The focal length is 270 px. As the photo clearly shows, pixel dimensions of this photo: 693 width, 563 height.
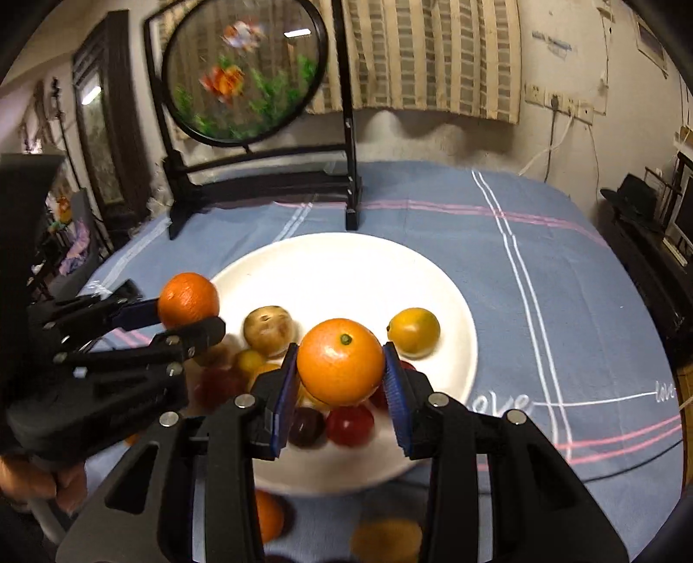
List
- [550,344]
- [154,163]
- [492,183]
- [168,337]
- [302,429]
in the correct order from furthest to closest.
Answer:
[154,163], [492,183], [550,344], [302,429], [168,337]

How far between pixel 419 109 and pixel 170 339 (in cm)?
92.2

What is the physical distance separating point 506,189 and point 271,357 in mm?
458

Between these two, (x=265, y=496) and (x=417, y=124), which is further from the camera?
(x=417, y=124)

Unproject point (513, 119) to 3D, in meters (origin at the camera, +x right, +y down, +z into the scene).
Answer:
(0.539, -0.517, 0.598)

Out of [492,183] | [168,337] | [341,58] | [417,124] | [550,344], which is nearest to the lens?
[168,337]

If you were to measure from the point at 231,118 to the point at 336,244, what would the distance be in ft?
0.93

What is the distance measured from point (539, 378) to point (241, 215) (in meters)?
0.47

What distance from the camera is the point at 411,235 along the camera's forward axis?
32.8 centimetres

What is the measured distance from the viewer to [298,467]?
0.464ft

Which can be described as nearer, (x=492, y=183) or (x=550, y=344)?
(x=550, y=344)

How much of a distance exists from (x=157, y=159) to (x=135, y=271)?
1283 millimetres

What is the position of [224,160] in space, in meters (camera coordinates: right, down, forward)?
(-0.203, -0.209, 0.390)

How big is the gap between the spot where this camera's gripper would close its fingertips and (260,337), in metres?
0.10

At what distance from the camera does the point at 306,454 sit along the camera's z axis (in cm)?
15.2

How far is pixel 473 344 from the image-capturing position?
174 mm

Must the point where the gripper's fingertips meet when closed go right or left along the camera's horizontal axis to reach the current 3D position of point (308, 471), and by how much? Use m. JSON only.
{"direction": "left", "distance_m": 0.023}

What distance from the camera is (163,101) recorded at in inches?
12.14

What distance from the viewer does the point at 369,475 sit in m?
0.12

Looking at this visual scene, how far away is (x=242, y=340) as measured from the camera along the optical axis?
230 millimetres

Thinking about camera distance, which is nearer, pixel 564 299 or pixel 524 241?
pixel 564 299

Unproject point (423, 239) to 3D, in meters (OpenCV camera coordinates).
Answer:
(0.100, -0.053, 0.317)

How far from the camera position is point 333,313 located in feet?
0.81

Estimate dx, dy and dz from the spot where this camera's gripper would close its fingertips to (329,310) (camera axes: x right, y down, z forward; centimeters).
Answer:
(-1.4, -1.0, 12.2)

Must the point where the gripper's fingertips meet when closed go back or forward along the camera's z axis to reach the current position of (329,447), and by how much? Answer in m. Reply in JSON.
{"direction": "forward", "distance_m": 0.027}

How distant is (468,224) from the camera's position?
12.85 inches

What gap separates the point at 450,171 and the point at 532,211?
0.19 m
